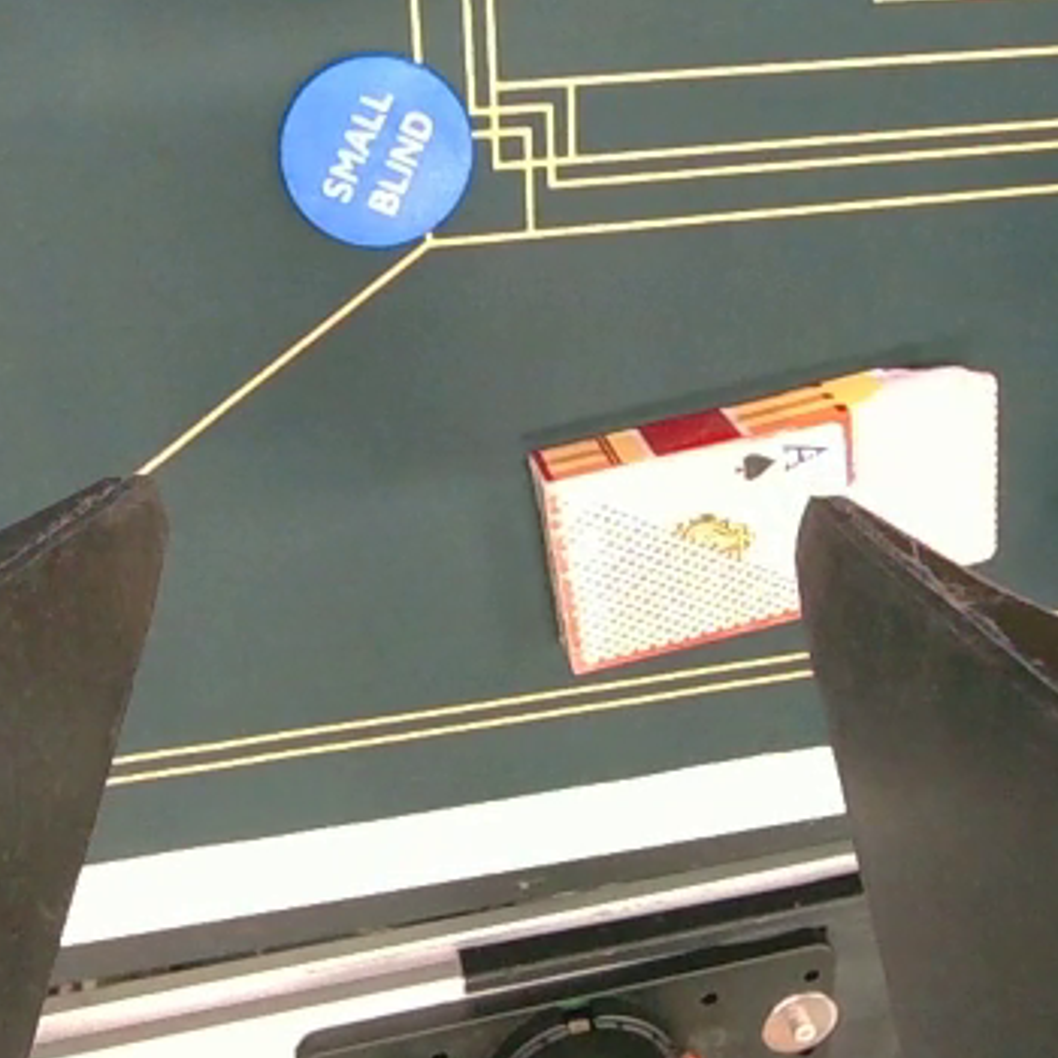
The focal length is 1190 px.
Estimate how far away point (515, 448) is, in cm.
34.3
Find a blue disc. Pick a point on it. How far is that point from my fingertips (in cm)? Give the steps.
Where the fingertips would meet: pixel (473, 516), depth ≈ 14.9 cm
Blue disc: pixel (376, 140), depth ≈ 29.9 cm
Ahead = object depth - fingertip depth = 29.9 - 14.9 = 15.0 cm
Right of the fingertips ≈ -2.9 cm
Down from the fingertips ≈ -7.7 cm
Straight-line distance = √(ahead² + right² + down²) = √(15.0² + (-2.9)² + (-7.7)²) = 17.1 cm
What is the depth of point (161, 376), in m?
0.315
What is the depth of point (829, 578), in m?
0.137
